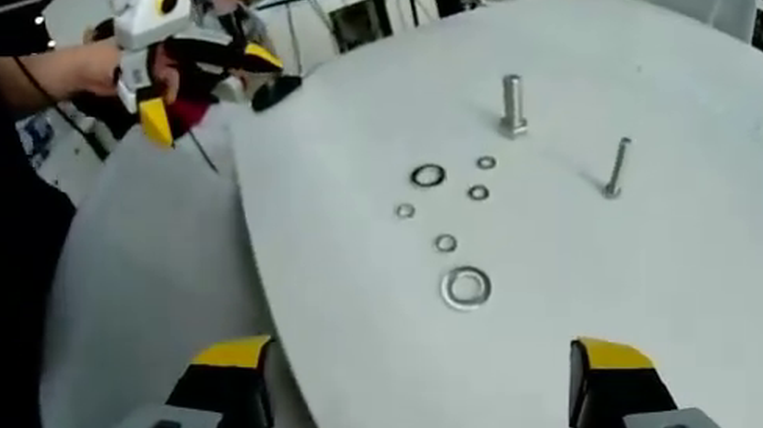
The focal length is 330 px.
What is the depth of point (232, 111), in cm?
59.0
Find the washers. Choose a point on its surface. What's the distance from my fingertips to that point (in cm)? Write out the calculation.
Where the fingertips would meet: pixel (417, 350), depth ≈ 12.5 cm
Washers: pixel (465, 286), depth ≈ 22.9 cm
Forward = object depth - fingertip depth = 22.9 - 12.5 = 10.4 cm
Right of the fingertips ≈ 3.7 cm
Down from the fingertips ≈ 0.1 cm
Total distance = √(forward² + right² + down²) = √(10.4² + 3.7² + 0.1²) = 11.0 cm
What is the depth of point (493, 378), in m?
0.18
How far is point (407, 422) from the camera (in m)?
0.17
